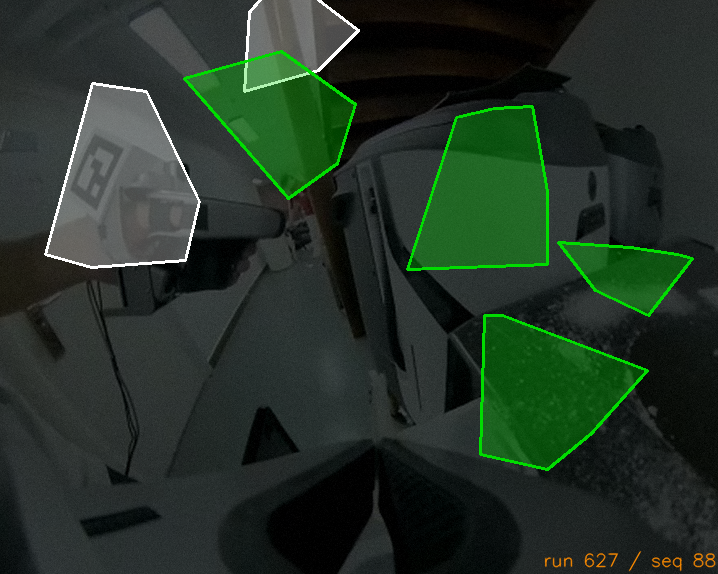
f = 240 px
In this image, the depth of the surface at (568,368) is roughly 11 centimeters.
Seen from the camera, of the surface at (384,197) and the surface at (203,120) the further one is the surface at (203,120).
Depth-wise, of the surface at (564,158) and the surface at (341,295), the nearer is the surface at (564,158).
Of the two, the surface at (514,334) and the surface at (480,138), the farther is the surface at (480,138).
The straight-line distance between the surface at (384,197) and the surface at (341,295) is 115 centimeters.
